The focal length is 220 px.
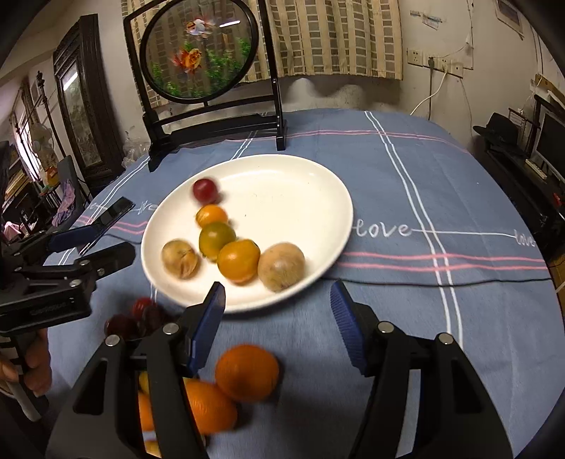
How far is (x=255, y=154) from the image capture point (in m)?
0.43

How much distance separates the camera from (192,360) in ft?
0.20

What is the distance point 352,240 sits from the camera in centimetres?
22.4

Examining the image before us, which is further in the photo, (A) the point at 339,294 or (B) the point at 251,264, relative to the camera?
(B) the point at 251,264

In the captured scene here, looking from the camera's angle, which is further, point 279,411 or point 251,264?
point 251,264

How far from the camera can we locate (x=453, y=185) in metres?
0.26

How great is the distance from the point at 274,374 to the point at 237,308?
58 mm

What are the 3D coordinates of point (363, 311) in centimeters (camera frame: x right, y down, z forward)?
(3.7, 3.6, 8.7)

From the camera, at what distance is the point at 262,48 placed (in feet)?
2.27

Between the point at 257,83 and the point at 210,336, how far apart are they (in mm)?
1099

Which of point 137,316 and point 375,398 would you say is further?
point 137,316

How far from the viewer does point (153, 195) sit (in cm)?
37.2

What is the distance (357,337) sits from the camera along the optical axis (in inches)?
2.90

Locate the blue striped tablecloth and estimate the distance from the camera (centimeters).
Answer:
[424, 184], 26.5 centimeters

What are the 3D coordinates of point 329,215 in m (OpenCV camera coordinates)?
(0.055, -0.017, 0.238)

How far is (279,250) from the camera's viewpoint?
0.18 m

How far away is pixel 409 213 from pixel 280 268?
0.580 feet

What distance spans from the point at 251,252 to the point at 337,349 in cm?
11.1
